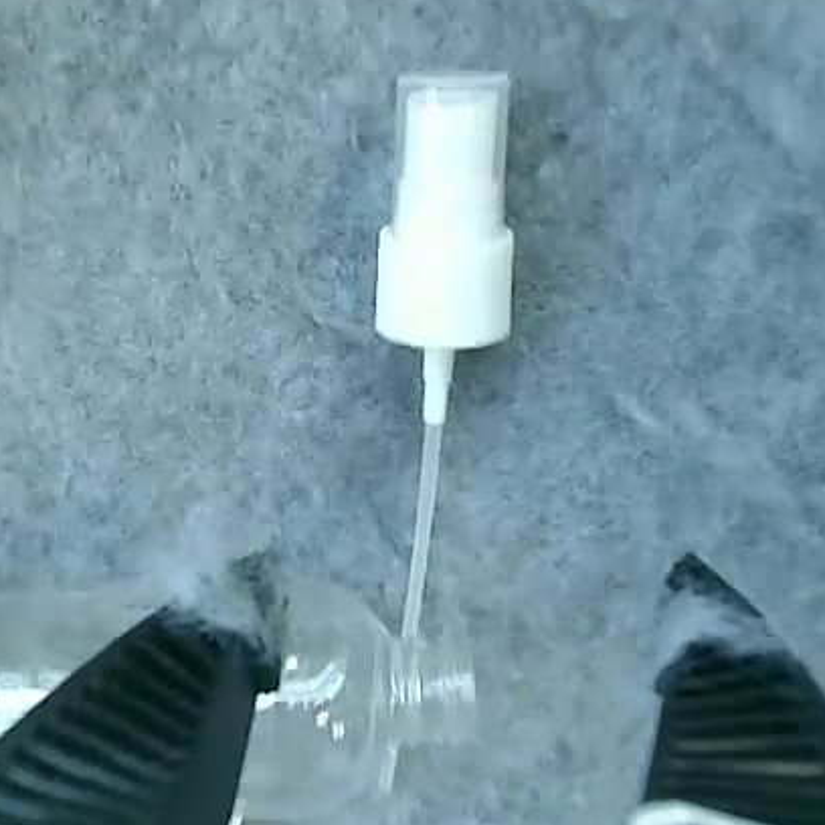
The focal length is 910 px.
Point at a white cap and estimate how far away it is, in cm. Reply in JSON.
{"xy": [445, 249], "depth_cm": 14.3}
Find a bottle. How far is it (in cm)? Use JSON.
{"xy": [364, 690], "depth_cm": 19.2}
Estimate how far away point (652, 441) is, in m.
0.17
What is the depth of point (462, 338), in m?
0.15
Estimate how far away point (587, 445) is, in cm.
16.8
